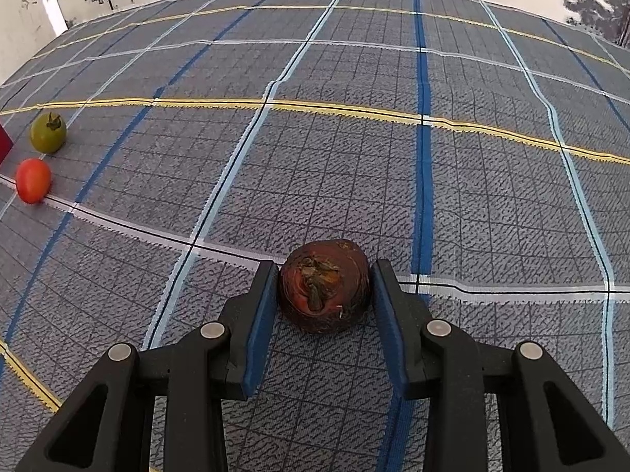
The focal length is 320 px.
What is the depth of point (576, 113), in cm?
19.7
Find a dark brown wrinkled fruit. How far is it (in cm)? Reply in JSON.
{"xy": [324, 292], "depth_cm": 10.1}
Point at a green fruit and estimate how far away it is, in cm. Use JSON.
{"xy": [52, 141], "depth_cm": 19.4}
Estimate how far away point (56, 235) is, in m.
0.15
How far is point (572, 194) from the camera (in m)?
0.15
